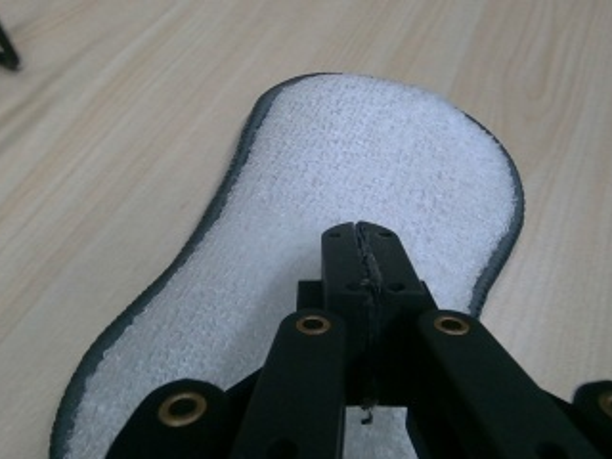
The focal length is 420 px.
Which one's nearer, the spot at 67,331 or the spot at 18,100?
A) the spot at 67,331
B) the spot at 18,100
A) the spot at 67,331
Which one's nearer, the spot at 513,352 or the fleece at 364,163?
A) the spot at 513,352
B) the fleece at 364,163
A) the spot at 513,352
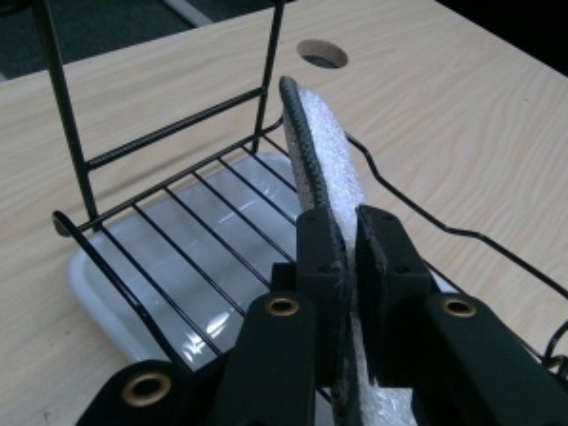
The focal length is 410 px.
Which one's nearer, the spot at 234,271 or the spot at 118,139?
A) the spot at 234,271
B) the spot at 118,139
A) the spot at 234,271
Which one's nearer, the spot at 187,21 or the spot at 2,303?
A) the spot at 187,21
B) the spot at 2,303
B) the spot at 2,303
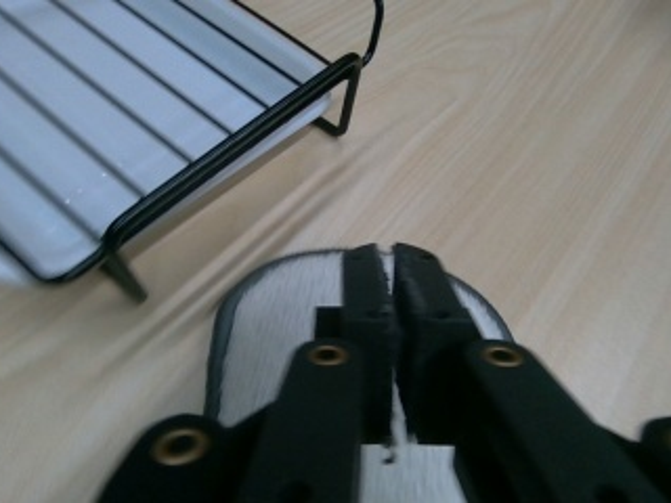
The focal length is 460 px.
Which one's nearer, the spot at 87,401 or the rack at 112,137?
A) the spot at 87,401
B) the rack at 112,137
A) the spot at 87,401
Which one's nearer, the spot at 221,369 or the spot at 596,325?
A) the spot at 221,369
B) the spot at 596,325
A) the spot at 221,369
